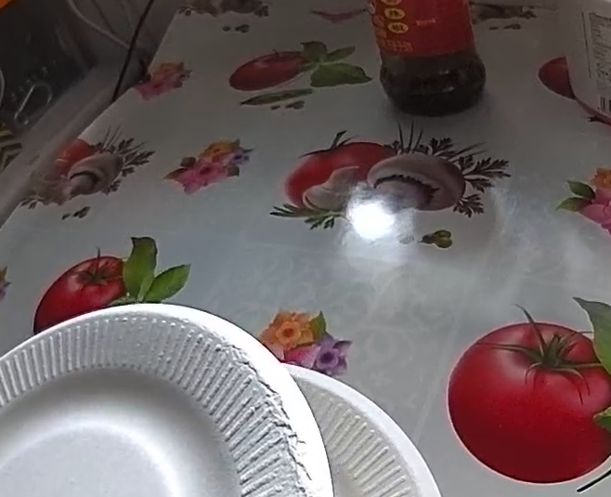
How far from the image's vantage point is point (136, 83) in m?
0.526

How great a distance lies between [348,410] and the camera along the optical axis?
0.182m

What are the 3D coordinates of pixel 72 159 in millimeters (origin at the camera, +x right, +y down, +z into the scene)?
(-185, -81, 439)

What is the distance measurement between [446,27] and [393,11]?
0.031 m

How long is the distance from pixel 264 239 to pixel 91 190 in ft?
0.572

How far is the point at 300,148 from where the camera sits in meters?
0.357

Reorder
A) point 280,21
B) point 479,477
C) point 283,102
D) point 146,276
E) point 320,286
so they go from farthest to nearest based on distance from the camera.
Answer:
point 280,21 > point 283,102 > point 146,276 > point 320,286 > point 479,477

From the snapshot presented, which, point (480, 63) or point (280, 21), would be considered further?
point (280, 21)

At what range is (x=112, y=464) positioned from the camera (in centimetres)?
14.8

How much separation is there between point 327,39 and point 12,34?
0.341 metres

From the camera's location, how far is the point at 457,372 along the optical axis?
21.3 cm

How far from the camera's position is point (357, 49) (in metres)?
0.451

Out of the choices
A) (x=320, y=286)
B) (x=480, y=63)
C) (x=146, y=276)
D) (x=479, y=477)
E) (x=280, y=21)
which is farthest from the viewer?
(x=280, y=21)

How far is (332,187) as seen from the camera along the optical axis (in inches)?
12.51

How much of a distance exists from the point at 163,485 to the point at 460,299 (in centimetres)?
15.0

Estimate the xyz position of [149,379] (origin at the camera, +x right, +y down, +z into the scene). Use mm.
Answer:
(-45, 37, 158)

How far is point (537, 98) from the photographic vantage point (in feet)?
1.114

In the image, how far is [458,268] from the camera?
251 millimetres

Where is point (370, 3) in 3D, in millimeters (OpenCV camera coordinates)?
(39, -146, 314)

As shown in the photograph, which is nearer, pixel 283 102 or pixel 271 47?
pixel 283 102

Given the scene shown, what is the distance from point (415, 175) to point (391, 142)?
3.8 centimetres

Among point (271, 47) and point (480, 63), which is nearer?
point (480, 63)

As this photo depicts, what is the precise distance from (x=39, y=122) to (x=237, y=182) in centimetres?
35.9
